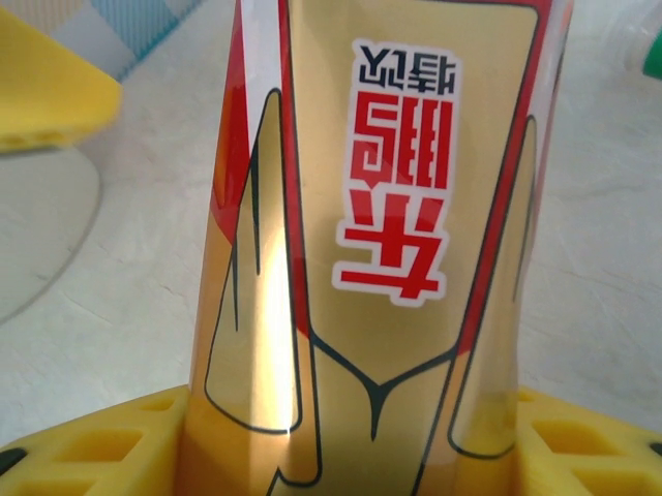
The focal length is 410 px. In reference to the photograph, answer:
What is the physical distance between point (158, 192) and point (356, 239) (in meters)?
0.376

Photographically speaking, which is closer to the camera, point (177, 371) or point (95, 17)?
point (177, 371)

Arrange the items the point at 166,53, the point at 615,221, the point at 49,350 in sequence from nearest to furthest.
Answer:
the point at 615,221 → the point at 49,350 → the point at 166,53

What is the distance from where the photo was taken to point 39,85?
0.467 ft

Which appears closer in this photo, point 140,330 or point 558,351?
point 558,351

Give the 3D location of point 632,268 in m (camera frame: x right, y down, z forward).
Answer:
(0.156, 0.010, 0.205)

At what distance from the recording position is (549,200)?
23.9 cm

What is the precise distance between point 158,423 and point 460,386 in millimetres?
51

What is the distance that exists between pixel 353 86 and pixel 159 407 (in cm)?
6.8

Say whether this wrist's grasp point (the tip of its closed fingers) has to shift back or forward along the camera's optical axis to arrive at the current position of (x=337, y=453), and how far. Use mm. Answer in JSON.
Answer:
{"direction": "back", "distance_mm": 34}

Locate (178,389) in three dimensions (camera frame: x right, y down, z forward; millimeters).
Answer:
(-31, 29, 84)

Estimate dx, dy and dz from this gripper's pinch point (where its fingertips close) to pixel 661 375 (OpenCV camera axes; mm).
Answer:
(149, 21, 88)

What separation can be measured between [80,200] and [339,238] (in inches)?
16.56

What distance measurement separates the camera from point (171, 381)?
0.911ft

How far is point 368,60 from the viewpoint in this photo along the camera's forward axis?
59mm

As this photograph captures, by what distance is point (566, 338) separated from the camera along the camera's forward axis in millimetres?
201

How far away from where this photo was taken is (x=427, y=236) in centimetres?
5.8

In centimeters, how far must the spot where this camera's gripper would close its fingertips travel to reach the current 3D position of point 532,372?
14.9

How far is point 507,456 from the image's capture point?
0.221 ft

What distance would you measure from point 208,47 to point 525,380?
500 mm

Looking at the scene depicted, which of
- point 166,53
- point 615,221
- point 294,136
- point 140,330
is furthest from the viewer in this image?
point 166,53

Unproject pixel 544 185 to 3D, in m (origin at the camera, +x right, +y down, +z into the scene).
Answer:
(0.132, -0.039, 0.245)

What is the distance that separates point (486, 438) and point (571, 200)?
0.714ft

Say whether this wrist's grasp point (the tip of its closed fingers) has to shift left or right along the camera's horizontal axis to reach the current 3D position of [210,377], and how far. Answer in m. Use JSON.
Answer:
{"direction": "left", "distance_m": 0.020}

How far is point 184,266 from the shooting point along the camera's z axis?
0.328 m

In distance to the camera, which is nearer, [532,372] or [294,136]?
[294,136]

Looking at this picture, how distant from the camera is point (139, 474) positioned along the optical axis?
0.060 meters
